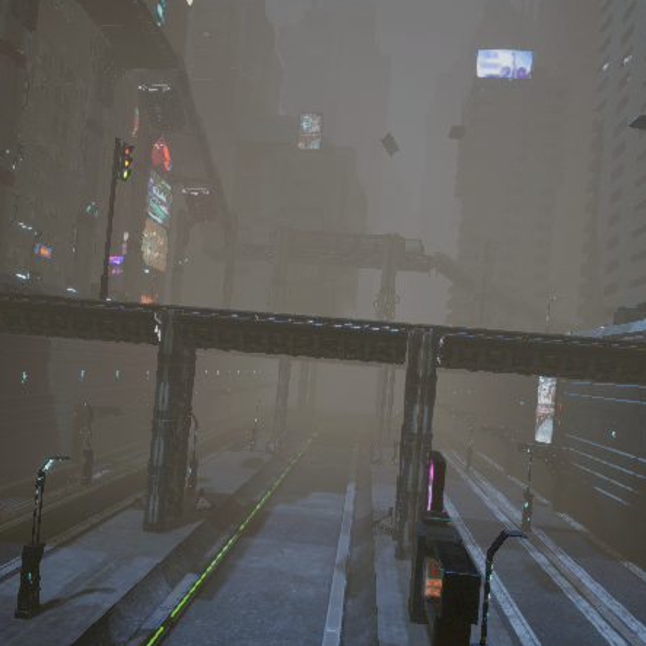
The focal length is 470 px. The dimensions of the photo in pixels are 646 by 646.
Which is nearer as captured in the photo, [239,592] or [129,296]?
[239,592]

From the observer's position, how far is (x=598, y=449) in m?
30.0

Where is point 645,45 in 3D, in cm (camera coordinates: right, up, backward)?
(3865, 3282, -5765)

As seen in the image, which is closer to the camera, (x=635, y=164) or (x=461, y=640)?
(x=461, y=640)

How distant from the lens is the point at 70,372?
124 ft

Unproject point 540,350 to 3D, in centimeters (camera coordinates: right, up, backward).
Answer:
(1095, -149, -2313)

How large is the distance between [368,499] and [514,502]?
38.9ft

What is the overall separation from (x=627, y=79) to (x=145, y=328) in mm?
69208

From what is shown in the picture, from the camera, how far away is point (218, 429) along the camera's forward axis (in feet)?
204

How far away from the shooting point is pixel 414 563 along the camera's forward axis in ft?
58.0

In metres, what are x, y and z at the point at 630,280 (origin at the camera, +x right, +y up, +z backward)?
(36.32, 4.74, -54.58)

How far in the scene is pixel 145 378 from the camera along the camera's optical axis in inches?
1983

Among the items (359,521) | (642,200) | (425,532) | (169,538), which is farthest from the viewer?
(642,200)

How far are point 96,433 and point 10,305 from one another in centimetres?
1972

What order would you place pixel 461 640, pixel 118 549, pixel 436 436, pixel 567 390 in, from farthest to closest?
pixel 436 436 > pixel 567 390 > pixel 118 549 > pixel 461 640

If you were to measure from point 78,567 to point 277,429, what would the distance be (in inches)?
1641

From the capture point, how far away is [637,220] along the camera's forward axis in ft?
179

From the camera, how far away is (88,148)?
46.3 m

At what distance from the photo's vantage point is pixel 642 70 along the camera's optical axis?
2269 inches

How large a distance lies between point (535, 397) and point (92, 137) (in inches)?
1907

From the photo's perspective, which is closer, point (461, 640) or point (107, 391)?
point (461, 640)

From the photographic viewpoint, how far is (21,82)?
37501 mm

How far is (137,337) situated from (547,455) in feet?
98.9
